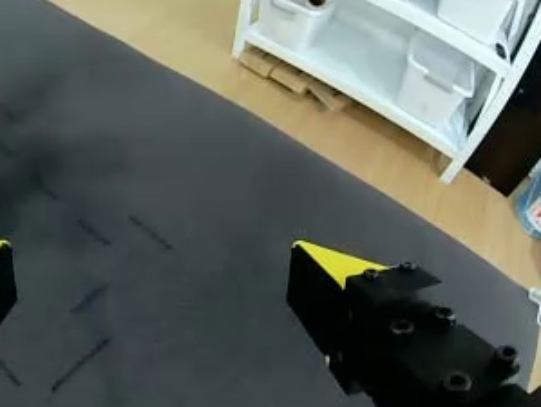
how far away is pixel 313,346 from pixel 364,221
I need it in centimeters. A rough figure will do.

roughly 13 cm

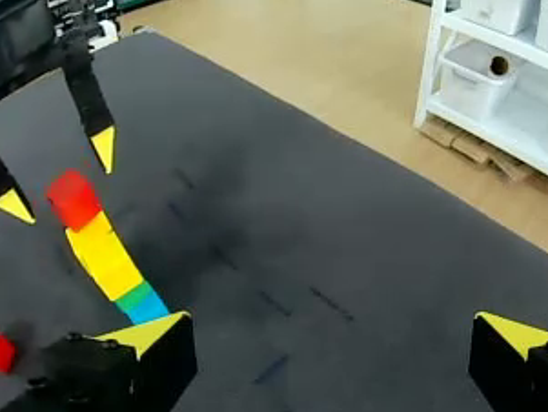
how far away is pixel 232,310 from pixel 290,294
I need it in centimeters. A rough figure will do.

roughly 5 cm

